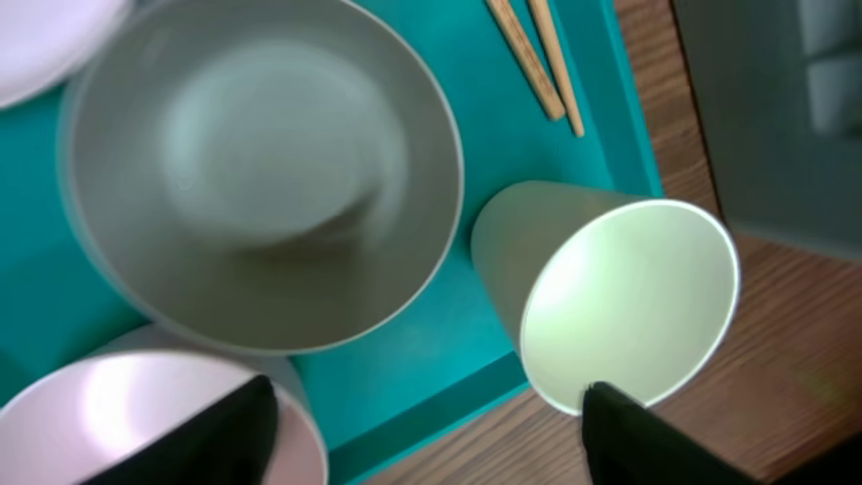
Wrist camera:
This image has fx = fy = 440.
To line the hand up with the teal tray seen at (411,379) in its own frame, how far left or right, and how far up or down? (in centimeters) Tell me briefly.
Go 1.1 cm to the left and 9.4 cm down.
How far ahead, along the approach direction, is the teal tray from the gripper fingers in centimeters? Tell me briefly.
Around 10.6 cm forward.
